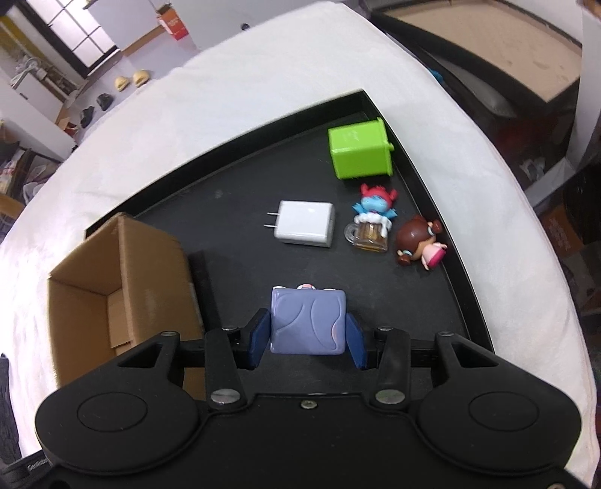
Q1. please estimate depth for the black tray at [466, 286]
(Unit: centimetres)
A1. ~19.6cm

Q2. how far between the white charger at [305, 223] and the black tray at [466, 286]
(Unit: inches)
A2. ~5.8in

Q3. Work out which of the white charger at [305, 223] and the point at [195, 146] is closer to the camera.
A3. the white charger at [305, 223]

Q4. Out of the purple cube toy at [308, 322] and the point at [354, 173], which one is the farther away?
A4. the point at [354, 173]

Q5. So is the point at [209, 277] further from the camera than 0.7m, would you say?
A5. no

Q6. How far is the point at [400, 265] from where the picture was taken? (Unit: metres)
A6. ~0.236m

